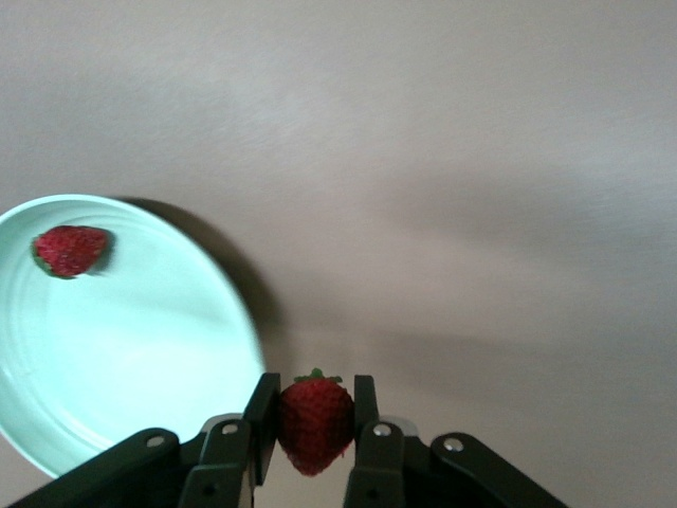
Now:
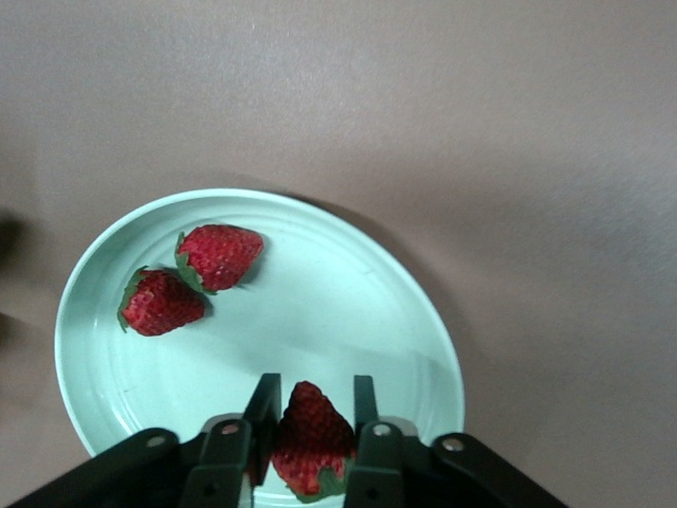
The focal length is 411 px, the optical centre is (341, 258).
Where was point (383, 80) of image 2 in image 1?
[170, 98]
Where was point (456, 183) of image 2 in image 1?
[239, 169]
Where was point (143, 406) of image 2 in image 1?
[44, 385]
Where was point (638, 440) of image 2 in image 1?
[432, 367]
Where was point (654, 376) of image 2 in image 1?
[429, 309]
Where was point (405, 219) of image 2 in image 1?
[209, 203]
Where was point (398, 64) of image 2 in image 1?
[178, 84]
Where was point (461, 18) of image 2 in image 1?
[214, 43]
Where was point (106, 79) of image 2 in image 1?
out of view
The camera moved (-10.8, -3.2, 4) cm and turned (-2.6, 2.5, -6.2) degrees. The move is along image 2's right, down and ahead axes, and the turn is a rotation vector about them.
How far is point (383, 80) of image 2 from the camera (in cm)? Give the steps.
In image 1: (170, 98)
Lens distortion: small
Corrected for the turn = (170, 98) rotated by (2.6, -2.5, 6.2) degrees = (165, 54)
Parallax in x = 165 - 383 = -218 px
Pixels from centre = 165 - 341 = -176 px
Depth = (focal length · move right - pixels from centre · move ahead) / parallax = (411 · (-10.8) - (-176) · 4) / (-218) = (-4438.8 - (-704)) / (-218) = -3734.8 / (-218) = 17.1 cm
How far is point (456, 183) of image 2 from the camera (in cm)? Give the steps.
In image 1: (239, 169)
Lens distortion: small
Corrected for the turn = (239, 169) rotated by (2.6, -2.5, 6.2) degrees = (230, 136)
Parallax in x = 230 - 456 = -226 px
Pixels from centre = 230 - 341 = -111 px
Depth = (focal length · move right - pixels from centre · move ahead) / parallax = (411 · (-10.8) - (-111) · 4) / (-226) = (-4438.8 - (-444)) / (-226) = -3994.8 / (-226) = 17.7 cm
